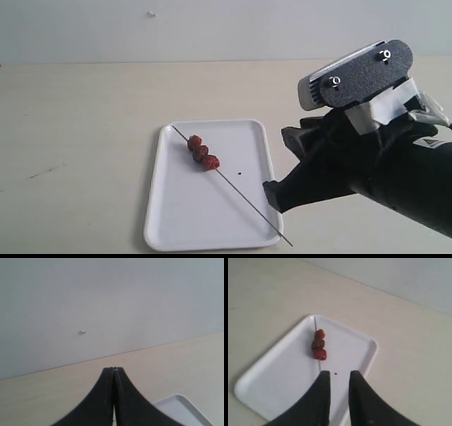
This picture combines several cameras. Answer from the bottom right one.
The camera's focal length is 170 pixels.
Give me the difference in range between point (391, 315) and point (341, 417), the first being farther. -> 208 mm.
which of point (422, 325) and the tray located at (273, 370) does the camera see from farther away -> Point (422, 325).
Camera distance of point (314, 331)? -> 412 mm.
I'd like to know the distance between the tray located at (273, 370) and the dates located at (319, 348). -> 95 mm.
